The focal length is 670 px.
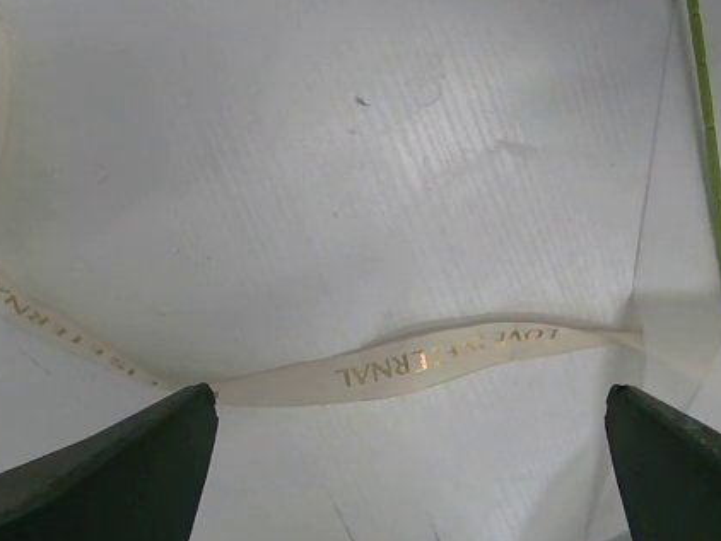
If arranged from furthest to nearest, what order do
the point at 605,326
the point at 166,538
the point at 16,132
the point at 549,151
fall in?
1. the point at 605,326
2. the point at 549,151
3. the point at 16,132
4. the point at 166,538

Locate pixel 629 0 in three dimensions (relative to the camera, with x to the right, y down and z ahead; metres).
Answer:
(0.122, -0.122, 0.304)

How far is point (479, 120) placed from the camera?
306 millimetres

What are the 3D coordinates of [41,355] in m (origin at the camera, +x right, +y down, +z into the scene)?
(-0.138, 0.038, 0.300)

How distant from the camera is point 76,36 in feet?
0.918

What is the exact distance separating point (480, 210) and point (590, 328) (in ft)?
0.279

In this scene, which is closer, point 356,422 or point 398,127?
point 398,127

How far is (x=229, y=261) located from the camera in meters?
0.304

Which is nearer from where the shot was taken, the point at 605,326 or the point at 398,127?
the point at 398,127

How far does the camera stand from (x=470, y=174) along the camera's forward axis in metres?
0.310

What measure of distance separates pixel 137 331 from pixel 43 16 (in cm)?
13.1

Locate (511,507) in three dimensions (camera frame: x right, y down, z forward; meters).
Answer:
(0.081, 0.128, 0.347)

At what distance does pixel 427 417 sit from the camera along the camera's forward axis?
0.330m

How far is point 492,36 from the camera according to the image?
29.9 centimetres

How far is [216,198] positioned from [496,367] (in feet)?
0.509

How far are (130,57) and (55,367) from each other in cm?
13.6

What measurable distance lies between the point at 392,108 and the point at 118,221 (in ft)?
0.415

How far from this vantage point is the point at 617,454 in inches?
5.29

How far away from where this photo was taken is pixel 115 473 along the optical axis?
10.1 centimetres

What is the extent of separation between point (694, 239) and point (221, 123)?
0.235 metres

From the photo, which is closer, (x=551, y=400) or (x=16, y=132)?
(x=16, y=132)

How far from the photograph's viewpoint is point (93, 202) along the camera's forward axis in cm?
29.2

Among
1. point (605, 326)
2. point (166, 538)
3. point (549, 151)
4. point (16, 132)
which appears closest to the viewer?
point (166, 538)
